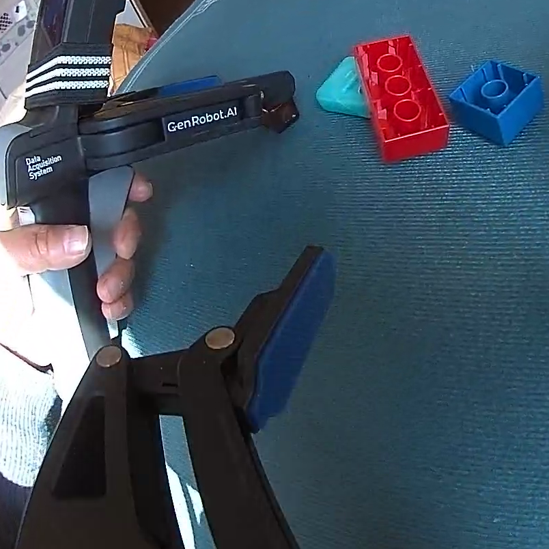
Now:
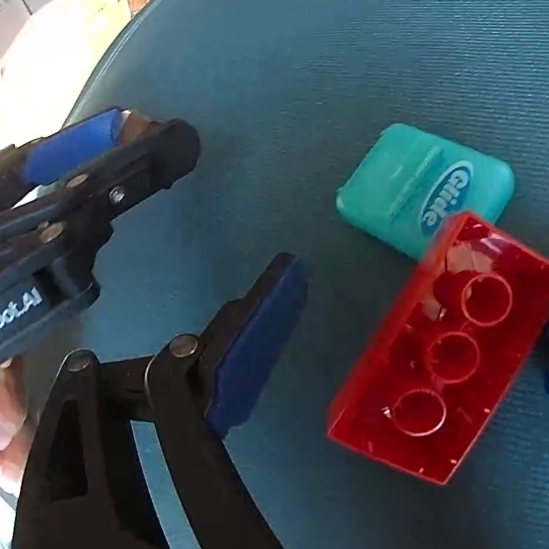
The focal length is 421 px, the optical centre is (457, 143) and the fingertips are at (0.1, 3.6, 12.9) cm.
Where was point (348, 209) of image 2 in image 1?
[324, 98]
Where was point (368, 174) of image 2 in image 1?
[333, 80]
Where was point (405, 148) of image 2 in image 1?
[352, 64]
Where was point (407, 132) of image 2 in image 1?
[353, 58]
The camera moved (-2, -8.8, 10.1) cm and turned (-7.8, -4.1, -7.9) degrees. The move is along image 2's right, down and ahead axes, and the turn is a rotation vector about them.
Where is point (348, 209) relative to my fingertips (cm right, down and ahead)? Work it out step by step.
Match in image 1: (324, 98)
Lens distortion: small
With the camera's turn undone = (324, 98) rotated by (7.8, 4.1, 7.9) degrees = (365, 24)
Shift in y = 24 − 209 = -185 px
Pixels from centre = 24 − 143 = -119 px
Depth = (focal length × move down − pixels from centre × move ahead) / shift = (421 × (-8.8) − (-119) × 10.1) / (-185) = (-3704.8 − (-1201.9)) / (-185) = -2502.9 / (-185) = 13.5 cm
Right of the camera = (x − centre x) × depth / focal length = (348 − 457) × 13.5 / 421 = -3.5 cm
Down from the camera = (y − centre y) × depth / focal length = (209 − 143) × 13.5 / 421 = 2.1 cm
Offset = (right, down, depth) − fingertips = (-3.5, 2.1, 13.5) − (0.1, 3.6, 12.9) = (-3.6, -1.5, 0.6) cm
If I closed now, would that point be between the fingertips? maybe
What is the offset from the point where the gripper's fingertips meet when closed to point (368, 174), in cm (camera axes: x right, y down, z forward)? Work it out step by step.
Match in image 1: (333, 80)
Lens distortion: small
With the camera's turn undone = (333, 80) rotated by (7.8, 4.1, 7.9) degrees = (375, 7)
Shift in y = 7 − 174 = -167 px
Pixels from centre = 7 − 143 = -136 px
Depth = (focal length × move down − pixels from centre × move ahead) / shift = (421 × (-8.8) − (-136) × 10.1) / (-167) = (-3704.8 − (-1373.6)) / (-167) = -2331.2 / (-167) = 14.0 cm
Right of the camera = (x − centre x) × depth / focal length = (368 − 457) × 14.0 / 421 = -3.0 cm
Down from the camera = (y − centre y) × depth / focal length = (174 − 143) × 14.0 / 421 = 1.0 cm
Offset = (right, down, depth) − fingertips = (-3.0, 1.0, 14.0) − (0.1, 3.6, 12.9) = (-3.1, -2.6, 1.1) cm
If I closed now, would that point be between the fingertips? no
